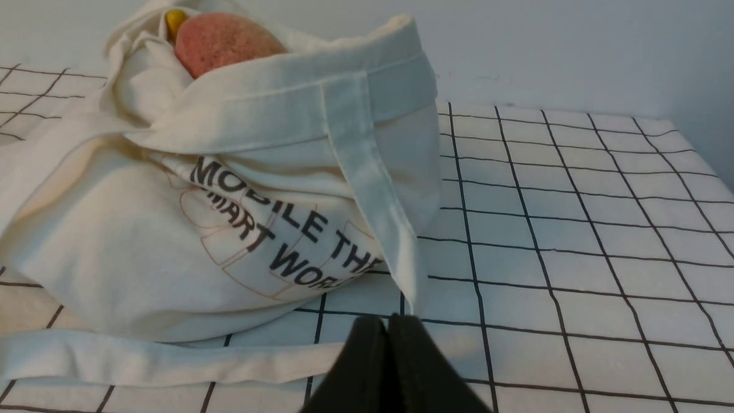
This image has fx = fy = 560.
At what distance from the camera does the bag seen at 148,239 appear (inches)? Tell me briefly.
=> Depth: 9.1 inches.
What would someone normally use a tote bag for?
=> It is normally used for carrying things such as groceries, books or other belongings.
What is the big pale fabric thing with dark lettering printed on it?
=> It is a white cloth tote bag.
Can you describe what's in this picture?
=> A white cloth bag with printed lettering lies on a white surface with a dark grid pattern, with a reddish rounded item and a bit of something yellow showing at its opening, and a dark gripper at the bottom edge.
